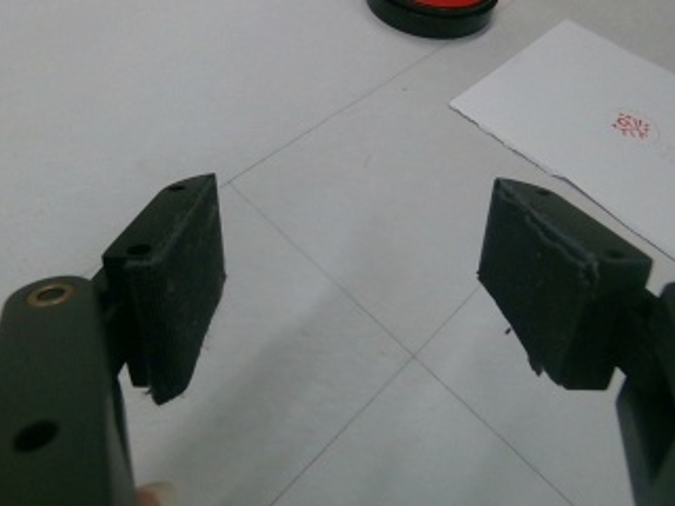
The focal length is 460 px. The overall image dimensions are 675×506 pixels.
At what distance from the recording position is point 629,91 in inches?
8.80

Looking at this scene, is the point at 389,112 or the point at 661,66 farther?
the point at 661,66

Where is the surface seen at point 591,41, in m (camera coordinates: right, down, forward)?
(0.134, -0.112, 0.244)

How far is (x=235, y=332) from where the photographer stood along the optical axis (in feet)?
0.47

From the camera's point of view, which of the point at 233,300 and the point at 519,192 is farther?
the point at 233,300

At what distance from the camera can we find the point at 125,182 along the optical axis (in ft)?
0.55

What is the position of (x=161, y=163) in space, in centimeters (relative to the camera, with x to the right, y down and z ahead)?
(-6.8, -3.4, 17.4)

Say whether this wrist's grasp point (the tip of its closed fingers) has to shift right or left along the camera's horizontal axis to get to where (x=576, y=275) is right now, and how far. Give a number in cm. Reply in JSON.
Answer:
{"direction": "right", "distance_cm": 4.0}

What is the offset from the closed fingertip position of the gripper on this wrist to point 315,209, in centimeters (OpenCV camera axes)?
(-1.0, -1.1, 6.2)

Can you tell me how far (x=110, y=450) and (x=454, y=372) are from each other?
0.363 ft

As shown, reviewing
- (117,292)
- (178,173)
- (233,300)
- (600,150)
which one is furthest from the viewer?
(600,150)

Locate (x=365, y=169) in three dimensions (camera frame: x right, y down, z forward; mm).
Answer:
(11, -33, 182)

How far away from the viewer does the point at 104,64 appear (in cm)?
20.0

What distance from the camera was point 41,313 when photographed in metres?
0.07

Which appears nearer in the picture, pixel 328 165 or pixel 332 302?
pixel 332 302

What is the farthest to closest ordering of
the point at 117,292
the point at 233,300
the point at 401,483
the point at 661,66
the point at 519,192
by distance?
the point at 661,66
the point at 233,300
the point at 401,483
the point at 519,192
the point at 117,292

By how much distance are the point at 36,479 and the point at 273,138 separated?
0.513 ft

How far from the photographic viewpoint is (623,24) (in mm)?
255

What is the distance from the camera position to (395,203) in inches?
6.88

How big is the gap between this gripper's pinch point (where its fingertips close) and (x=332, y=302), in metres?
0.05

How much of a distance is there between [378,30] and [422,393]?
181mm

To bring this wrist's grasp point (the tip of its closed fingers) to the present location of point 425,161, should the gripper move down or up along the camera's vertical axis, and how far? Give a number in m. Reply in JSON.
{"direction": "up", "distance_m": 0.033}

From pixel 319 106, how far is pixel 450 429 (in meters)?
0.14

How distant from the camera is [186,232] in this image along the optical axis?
0.09 meters

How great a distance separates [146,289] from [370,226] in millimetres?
103

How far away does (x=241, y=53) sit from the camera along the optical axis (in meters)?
0.21

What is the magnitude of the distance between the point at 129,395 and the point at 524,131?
184mm
